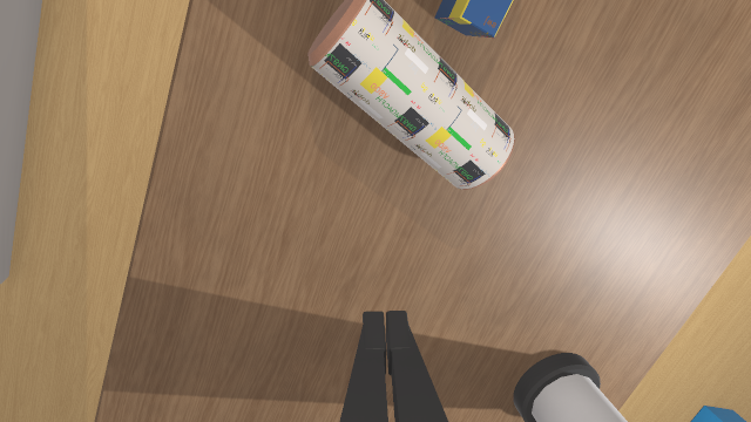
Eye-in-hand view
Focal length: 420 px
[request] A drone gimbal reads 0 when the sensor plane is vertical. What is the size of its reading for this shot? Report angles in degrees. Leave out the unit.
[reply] 62
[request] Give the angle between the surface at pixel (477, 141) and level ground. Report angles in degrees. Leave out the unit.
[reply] 7
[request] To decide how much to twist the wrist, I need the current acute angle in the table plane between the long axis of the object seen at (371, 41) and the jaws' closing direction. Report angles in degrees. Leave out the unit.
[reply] 41
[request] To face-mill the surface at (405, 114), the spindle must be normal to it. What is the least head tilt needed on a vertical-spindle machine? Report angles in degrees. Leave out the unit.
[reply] 29
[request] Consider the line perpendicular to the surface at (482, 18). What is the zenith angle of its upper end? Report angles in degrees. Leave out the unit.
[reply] 0
